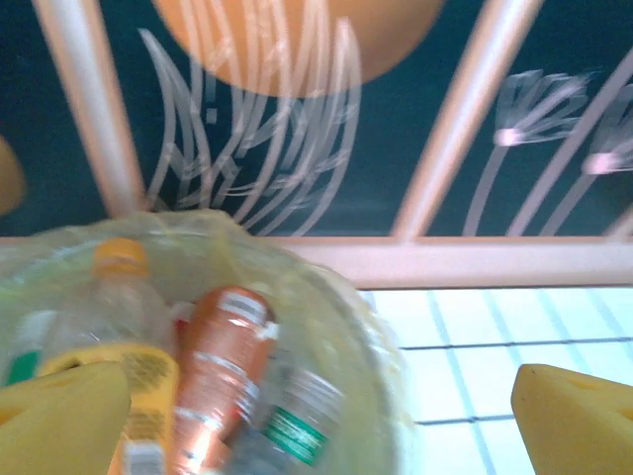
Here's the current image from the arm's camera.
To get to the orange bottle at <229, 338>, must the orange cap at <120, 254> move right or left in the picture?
right
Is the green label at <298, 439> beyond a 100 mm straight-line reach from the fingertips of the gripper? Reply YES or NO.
YES
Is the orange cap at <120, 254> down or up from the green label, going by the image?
up
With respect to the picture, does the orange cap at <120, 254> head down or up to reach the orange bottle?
down
